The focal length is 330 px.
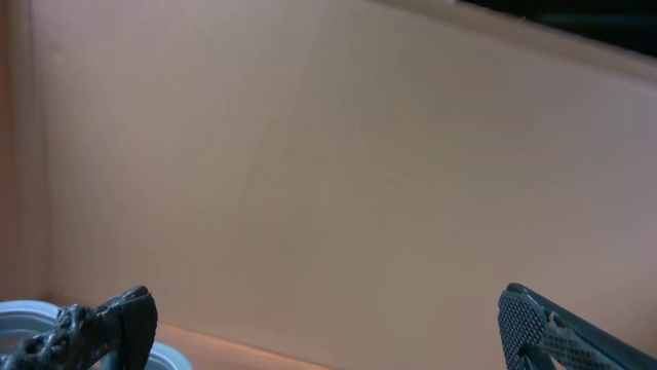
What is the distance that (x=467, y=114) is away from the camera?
57.8 cm

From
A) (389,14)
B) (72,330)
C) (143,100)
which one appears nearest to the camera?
(72,330)

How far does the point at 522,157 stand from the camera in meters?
0.59

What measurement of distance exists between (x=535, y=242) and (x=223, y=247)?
62.6 cm

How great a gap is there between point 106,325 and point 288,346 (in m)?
0.78

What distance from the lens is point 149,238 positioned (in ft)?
2.33

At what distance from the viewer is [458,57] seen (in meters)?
0.55

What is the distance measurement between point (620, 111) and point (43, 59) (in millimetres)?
1030

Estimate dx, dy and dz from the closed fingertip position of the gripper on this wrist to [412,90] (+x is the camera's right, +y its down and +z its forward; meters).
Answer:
(0.143, -0.197, 0.479)

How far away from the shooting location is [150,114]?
2.057 feet

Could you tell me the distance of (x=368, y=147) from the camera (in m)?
0.61

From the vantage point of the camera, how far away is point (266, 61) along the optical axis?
0.58 m

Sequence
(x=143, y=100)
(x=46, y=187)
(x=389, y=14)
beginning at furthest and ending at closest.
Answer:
(x=46, y=187) → (x=143, y=100) → (x=389, y=14)

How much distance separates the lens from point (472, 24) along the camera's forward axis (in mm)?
535

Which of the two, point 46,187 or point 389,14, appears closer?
point 389,14

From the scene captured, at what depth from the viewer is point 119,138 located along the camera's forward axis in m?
0.65

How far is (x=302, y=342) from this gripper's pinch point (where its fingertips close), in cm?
75.0

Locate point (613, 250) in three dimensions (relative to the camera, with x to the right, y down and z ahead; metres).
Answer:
(0.543, 0.124, 0.631)

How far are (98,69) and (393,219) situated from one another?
0.62 metres

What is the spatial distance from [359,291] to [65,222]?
2.152ft

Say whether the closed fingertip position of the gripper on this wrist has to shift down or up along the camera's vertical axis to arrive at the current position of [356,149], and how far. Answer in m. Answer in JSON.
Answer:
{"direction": "up", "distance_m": 0.100}

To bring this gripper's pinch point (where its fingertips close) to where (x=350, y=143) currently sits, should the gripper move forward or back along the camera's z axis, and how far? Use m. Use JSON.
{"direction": "forward", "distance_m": 0.515}

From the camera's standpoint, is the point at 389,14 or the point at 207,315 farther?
the point at 207,315

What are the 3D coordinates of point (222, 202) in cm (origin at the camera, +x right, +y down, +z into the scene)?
(-21.7, 3.5, 67.0)

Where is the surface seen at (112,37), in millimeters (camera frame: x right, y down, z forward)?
(-391, -266, 592)

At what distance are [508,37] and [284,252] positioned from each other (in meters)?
0.56

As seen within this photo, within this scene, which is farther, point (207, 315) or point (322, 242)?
point (207, 315)
